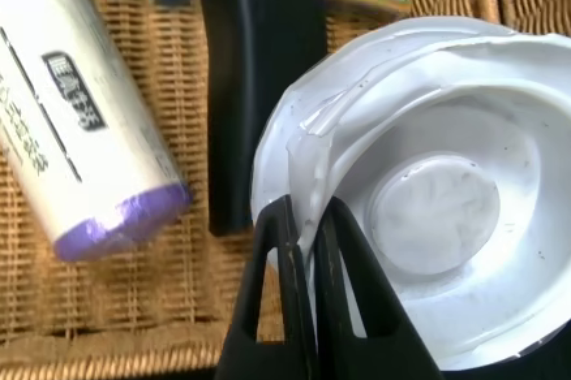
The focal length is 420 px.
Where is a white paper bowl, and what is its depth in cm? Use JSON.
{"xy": [469, 186], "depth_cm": 12.1}
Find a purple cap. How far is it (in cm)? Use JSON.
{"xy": [123, 223], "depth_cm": 16.6}
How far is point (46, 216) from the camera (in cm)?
16.9
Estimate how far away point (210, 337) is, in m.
0.213
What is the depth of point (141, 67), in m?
0.228
